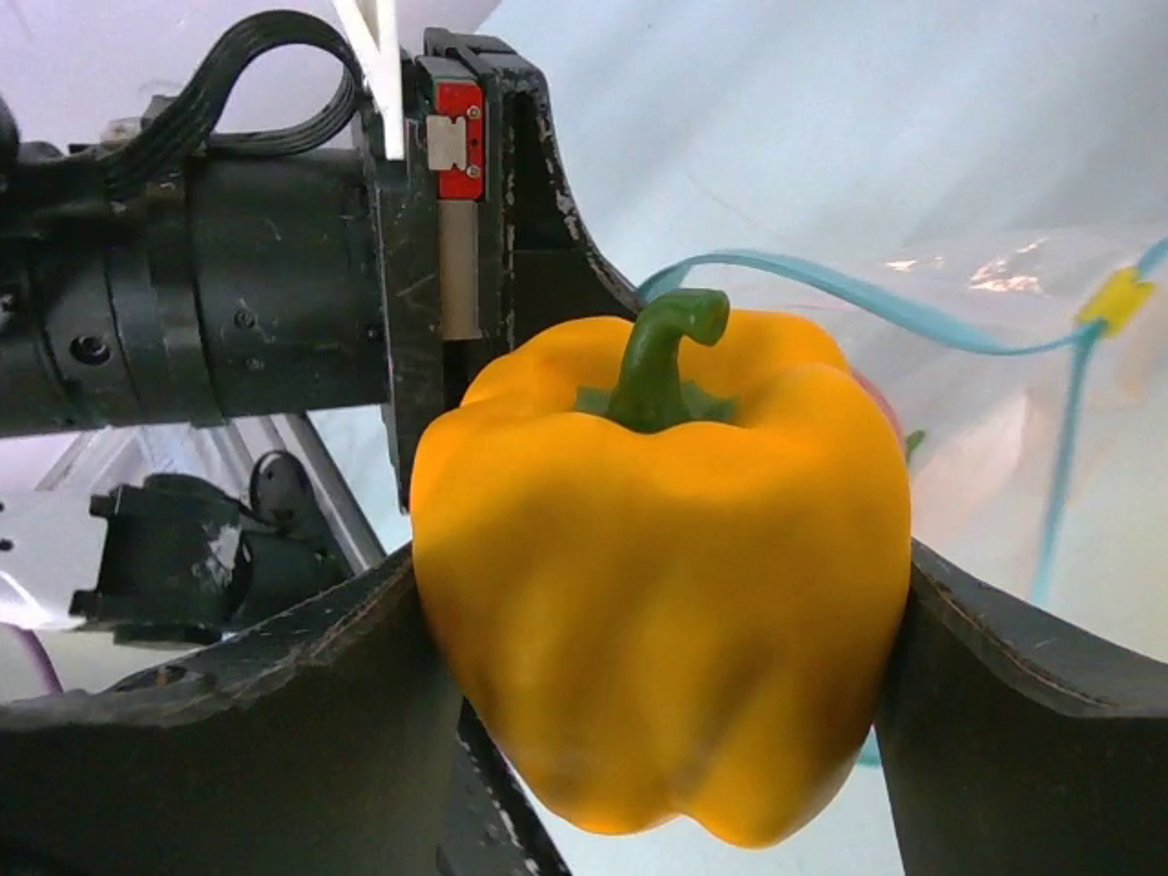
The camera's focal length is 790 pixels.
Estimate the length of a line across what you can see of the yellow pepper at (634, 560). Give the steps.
Actual size ≈ 6.8 cm
Edges: (414, 541), (908, 585)
Apparent size = √((908 − 414)² + (585 − 541)²) = 496 px
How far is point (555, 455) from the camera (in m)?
0.099
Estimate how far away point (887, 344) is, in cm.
39.5
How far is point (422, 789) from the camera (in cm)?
11.2
